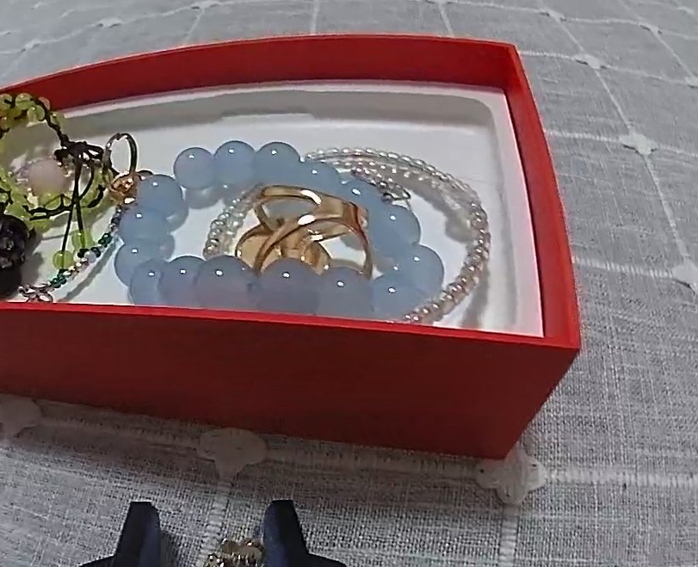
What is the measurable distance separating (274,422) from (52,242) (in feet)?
0.26

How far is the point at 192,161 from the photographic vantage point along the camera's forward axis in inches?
5.12

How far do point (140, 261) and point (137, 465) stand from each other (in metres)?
0.06

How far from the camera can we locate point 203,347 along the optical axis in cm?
9.5

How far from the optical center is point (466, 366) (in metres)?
0.09

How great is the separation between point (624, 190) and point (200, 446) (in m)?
0.17

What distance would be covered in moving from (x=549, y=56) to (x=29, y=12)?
18.21 inches

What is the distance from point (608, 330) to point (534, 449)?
46 mm

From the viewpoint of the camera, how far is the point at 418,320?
0.315 ft

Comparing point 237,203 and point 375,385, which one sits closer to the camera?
point 375,385

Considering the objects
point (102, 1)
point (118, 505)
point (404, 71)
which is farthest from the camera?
point (102, 1)

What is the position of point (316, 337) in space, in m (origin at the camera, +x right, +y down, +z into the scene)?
(-0.005, 0.009, 0.086)

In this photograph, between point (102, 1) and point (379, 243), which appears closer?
point (379, 243)

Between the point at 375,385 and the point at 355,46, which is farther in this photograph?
the point at 355,46

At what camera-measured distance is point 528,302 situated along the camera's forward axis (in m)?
0.10

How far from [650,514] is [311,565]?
8.8 centimetres

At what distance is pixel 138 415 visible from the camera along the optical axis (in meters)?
0.14

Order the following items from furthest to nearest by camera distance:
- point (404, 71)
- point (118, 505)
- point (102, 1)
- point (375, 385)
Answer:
point (102, 1) → point (404, 71) → point (118, 505) → point (375, 385)

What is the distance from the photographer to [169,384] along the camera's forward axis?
112mm

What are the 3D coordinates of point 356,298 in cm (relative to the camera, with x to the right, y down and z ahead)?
(0.1, 0.3, 9.7)

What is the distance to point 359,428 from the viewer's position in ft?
0.38

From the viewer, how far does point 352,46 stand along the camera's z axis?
0.14 metres

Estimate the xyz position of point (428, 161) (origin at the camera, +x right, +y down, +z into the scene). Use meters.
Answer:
(0.021, -0.032, 0.134)
